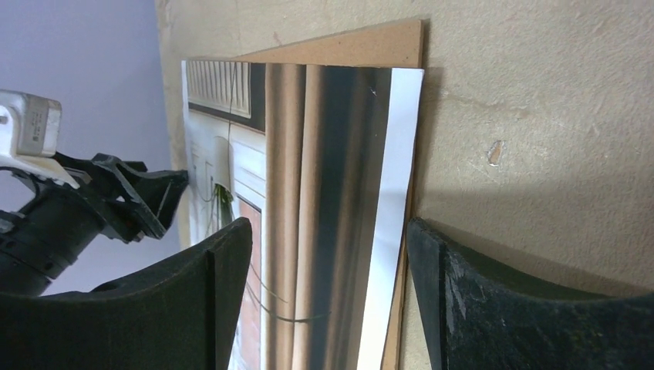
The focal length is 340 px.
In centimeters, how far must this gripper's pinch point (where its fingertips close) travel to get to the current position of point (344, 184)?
3.5

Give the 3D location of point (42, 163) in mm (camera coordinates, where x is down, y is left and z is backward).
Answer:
(-20, 214, -243)

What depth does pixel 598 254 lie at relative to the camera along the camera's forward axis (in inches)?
3.89

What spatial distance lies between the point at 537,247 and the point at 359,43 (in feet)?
0.380

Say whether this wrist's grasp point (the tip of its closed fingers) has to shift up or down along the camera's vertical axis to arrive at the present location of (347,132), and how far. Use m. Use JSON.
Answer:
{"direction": "up", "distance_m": 0.045}

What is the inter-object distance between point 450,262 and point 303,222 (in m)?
0.128

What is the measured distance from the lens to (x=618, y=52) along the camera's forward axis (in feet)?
0.292

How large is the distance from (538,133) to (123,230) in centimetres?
33.6

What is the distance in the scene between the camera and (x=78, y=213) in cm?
27.8

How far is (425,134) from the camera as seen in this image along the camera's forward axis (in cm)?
13.8

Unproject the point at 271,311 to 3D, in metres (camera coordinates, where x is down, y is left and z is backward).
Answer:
(0.098, 0.050, -0.270)

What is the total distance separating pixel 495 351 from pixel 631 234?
58 millimetres

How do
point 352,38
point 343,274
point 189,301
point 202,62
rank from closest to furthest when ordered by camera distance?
1. point 189,301
2. point 352,38
3. point 343,274
4. point 202,62

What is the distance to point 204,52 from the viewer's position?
0.303 metres

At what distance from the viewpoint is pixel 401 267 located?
0.518ft

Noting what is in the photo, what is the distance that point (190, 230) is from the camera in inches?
16.46

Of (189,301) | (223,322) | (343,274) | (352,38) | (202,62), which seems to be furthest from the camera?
(202,62)

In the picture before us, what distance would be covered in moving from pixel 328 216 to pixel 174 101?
294 millimetres

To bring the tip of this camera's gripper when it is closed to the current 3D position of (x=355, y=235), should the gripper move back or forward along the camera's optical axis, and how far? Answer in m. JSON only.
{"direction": "forward", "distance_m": 0.028}

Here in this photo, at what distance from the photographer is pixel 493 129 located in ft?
0.384

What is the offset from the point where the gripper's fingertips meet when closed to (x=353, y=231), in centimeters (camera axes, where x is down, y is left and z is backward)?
(0.7, -1.2, -2.9)

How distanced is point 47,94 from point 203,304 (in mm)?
441

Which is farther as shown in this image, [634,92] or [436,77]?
[436,77]

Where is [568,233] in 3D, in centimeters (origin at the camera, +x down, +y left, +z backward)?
(1.3, -7.4, -10.4)

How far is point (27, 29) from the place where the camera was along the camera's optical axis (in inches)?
14.40

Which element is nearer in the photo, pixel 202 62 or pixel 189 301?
pixel 189 301
